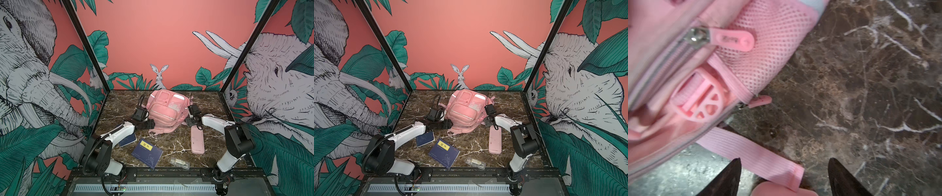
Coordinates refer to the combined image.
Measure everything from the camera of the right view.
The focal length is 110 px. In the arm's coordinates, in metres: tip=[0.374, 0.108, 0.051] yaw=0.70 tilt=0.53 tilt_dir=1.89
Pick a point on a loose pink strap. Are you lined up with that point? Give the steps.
Loose pink strap: pixel (750, 151)
Where the gripper would land: (775, 147)
Offset right in the image ~ -0.029 m
Offset up in the image ~ 0.000 m
Image right, in the arm's axes = (cos(yaw), sin(yaw)) = (cos(0.70), sin(0.70)) = (0.765, 0.644)
Image up, in the arm's axes = (-sin(yaw), cos(yaw)) = (-0.644, 0.765)
Move = offset right * image right + offset up * image up = -0.029 * (0.765, 0.644) + 0.000 * (-0.644, 0.765) = (-0.022, -0.019) m
New position = tip + move = (0.374, 0.108) + (-0.022, -0.019) = (0.352, 0.089) m
Distance to move = sqrt((-0.022)**2 + (-0.019)**2) = 0.029 m
Lined up (within 0.02 m)? 0.029 >= 0.02, so no
